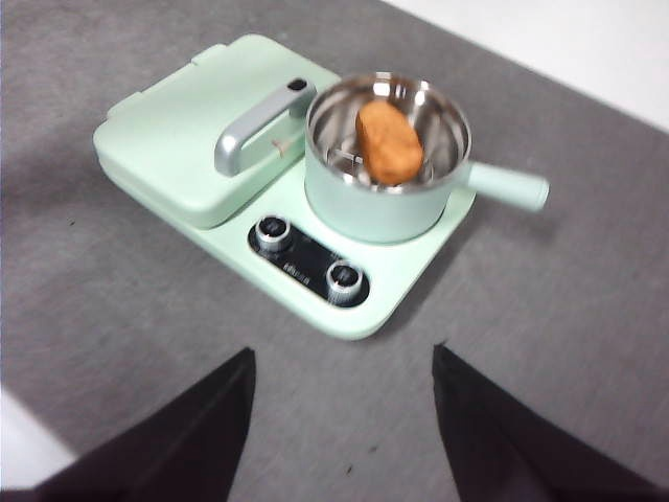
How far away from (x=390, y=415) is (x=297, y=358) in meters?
0.10

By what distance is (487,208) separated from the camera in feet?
1.90

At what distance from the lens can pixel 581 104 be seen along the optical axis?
70.2 cm

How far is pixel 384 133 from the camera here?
0.44 m

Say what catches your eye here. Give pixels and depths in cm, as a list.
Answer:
- pot (385, 194): 40.4 cm
- orange-brown potato (389, 142): 43.5 cm

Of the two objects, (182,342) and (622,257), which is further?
(622,257)

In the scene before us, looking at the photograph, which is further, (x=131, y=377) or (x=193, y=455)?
(x=131, y=377)

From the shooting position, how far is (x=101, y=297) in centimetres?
47.3

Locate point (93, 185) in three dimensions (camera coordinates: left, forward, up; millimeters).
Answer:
(288, 548, 74)

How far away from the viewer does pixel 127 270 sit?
0.49 meters

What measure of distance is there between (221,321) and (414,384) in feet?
0.65

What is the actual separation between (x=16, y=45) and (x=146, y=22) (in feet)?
0.60

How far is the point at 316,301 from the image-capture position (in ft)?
1.41

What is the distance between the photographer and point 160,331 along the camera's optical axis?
460 millimetres

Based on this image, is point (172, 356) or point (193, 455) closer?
point (193, 455)

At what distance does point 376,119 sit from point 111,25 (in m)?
0.51

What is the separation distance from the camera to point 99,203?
0.53 meters

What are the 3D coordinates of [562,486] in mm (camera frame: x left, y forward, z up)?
(-31, 66, -33)
